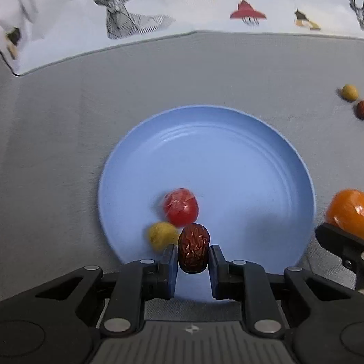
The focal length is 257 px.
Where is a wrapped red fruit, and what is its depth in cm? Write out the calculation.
Position in the image: (181, 208)
Edges: (164, 214), (197, 200)
Size in the image = √((197 − 164)² + (214 − 200)²) = 36 px
True size ≈ 2.9 cm
Depth = focal length × true size ÷ size in the image = 257 × 2.9 ÷ 36 = 20.7 cm
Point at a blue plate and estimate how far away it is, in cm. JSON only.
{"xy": [236, 152], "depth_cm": 26.1}
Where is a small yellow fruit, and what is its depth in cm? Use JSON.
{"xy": [161, 234], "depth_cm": 20.3}
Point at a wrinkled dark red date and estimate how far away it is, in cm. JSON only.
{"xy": [194, 247], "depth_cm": 14.4}
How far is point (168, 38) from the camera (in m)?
0.370
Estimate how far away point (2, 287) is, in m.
0.184
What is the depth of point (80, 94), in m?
0.305
